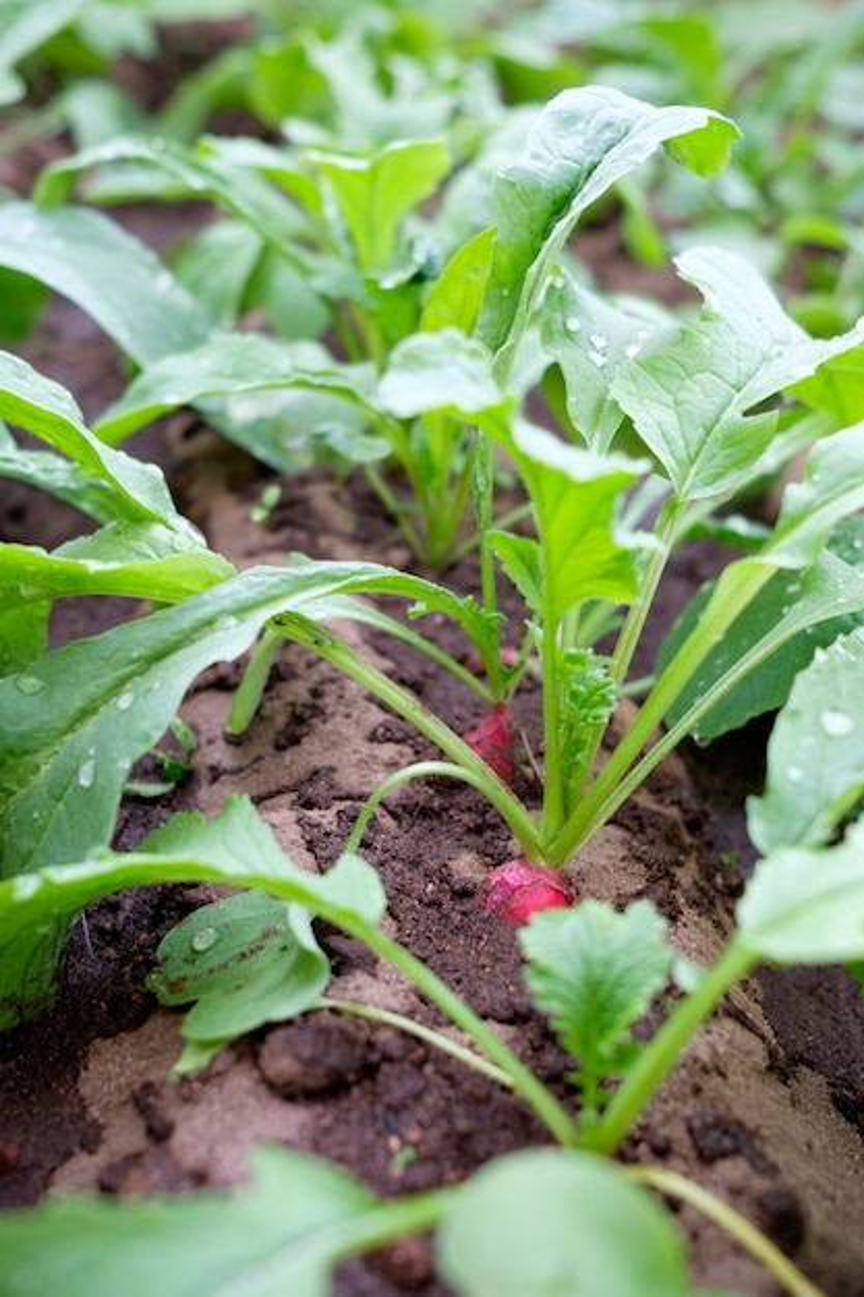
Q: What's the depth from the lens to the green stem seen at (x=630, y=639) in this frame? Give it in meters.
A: About 0.487 metres.
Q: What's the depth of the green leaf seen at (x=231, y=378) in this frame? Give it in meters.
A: About 0.547 metres.
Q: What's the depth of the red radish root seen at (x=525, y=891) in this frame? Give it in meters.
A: About 0.468 metres.
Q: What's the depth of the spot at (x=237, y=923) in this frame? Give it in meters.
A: About 0.448 metres.
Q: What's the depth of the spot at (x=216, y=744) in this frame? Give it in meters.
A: About 0.529 metres.
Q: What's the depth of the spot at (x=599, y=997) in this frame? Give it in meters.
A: About 0.404 metres.
